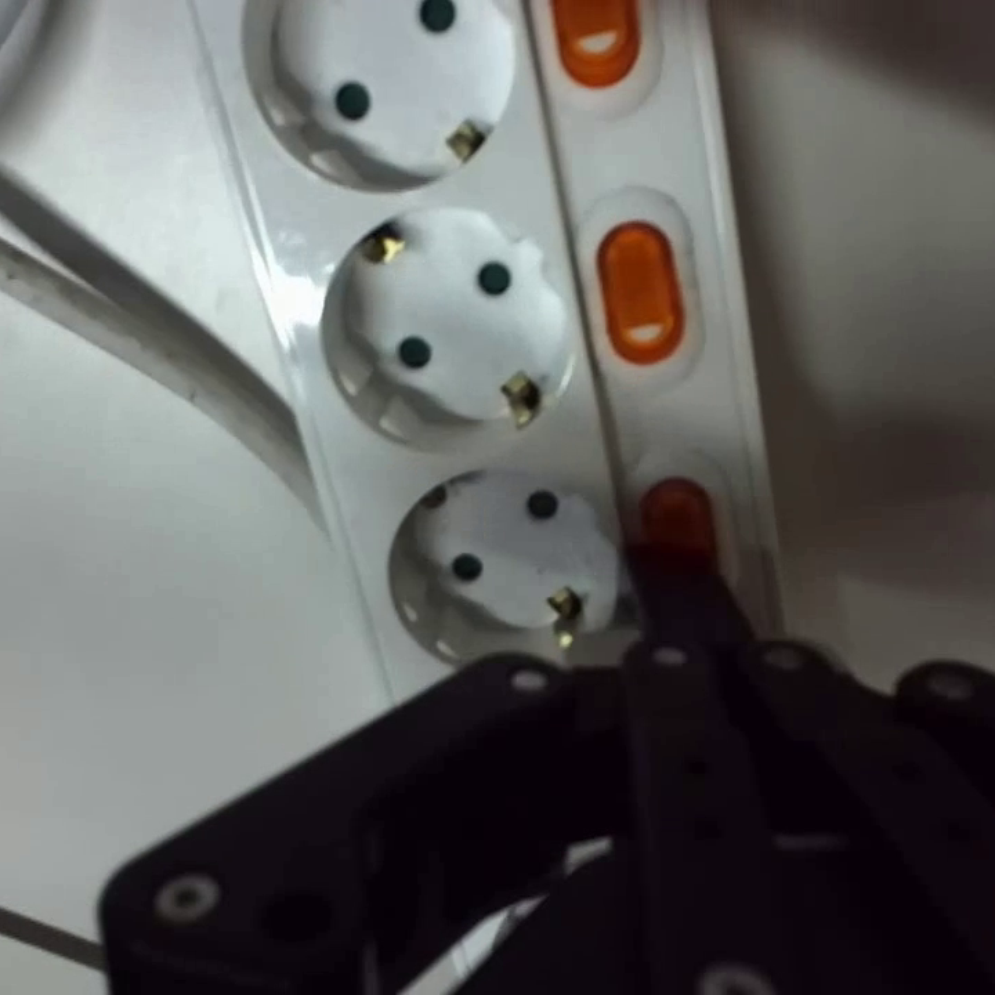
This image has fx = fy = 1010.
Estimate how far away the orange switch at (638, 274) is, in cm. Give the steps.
Physical span ~ 2.2 cm
Edge pixels: (632, 223), (651, 364)
Apparent span = sqrt((651 - 632)**2 + (364 - 223)**2) = 142 px
Depth = focal length * physical span / apparent span = 1010 * 2.2 / 142 = 15.6 cm
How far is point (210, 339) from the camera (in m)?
0.200
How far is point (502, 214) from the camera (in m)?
0.152
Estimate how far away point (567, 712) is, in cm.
11.9
